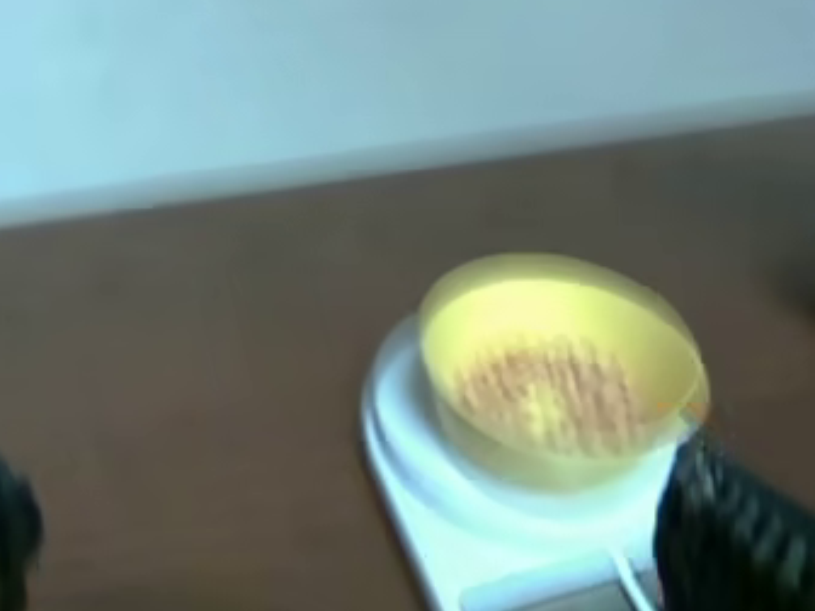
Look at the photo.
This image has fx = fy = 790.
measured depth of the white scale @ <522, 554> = 31.7 centimeters
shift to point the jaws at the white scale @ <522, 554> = 6.9 centimeters to the right / 18.8 centimeters down
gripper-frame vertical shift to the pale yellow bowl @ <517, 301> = 13.4 centimeters down
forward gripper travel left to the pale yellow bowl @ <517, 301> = 26.0 centimeters
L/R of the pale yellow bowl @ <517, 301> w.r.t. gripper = Right
